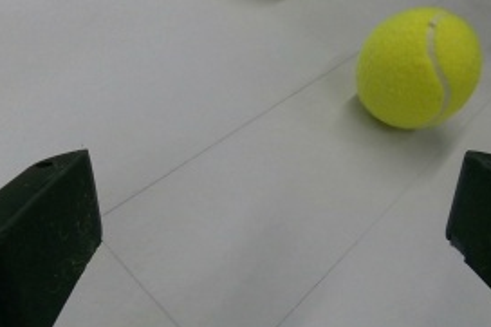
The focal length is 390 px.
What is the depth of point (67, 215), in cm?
8.1
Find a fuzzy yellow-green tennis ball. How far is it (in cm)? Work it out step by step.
Location: (419, 60)
Opposite edges: (418, 8), (418, 127)
Apparent span = 127 - 8 = 119 px
Real span: about 6.2 cm
Distance = focal length * real span / apparent span = 390 * 6.2 / 119 = 20.3 cm
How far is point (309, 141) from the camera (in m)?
0.23
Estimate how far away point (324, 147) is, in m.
0.23
